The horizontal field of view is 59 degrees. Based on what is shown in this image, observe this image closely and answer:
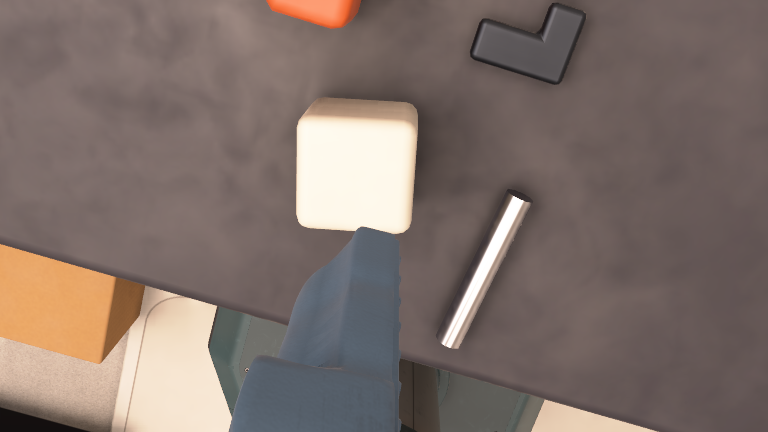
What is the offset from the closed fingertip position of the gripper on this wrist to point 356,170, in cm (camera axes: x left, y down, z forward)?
(1.1, -3.7, 13.2)

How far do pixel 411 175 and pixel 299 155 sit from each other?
0.155 feet

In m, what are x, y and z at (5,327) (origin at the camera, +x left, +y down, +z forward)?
(0.571, 0.168, 1.030)

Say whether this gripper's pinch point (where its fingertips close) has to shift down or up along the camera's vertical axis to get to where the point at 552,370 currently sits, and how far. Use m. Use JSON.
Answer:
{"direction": "down", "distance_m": 0.065}

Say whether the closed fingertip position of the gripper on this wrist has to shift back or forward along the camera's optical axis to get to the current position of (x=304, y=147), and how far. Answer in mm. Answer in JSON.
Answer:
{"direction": "forward", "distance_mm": 130}

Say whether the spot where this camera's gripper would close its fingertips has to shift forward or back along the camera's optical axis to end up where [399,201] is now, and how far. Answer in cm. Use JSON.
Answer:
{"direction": "forward", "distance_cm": 13.5}

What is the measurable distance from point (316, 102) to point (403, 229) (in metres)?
0.070

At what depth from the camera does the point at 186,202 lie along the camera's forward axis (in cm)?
34.4

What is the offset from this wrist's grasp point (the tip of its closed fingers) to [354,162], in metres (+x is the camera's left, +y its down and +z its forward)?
(0.012, -0.040, 0.131)

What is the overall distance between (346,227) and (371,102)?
0.060 m

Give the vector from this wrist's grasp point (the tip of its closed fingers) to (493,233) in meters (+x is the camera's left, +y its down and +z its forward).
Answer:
(-0.053, -0.010, 0.179)

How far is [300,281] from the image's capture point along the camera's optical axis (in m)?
0.356

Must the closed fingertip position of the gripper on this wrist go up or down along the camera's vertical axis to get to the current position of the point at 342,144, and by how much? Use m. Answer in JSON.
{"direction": "up", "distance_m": 0.048}

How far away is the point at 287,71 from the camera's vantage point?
31.9 cm

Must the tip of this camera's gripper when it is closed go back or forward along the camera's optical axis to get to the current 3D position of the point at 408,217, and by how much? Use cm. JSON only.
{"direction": "forward", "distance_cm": 14.0}

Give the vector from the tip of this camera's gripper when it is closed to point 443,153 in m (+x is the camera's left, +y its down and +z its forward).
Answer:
(-0.029, -0.049, 0.179)

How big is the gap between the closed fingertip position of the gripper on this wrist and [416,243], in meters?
0.196

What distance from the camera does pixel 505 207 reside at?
32.4 centimetres

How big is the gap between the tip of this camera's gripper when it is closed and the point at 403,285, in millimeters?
205

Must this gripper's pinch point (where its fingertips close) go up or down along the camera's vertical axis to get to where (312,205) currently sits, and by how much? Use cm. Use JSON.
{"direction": "up", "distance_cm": 2.3}
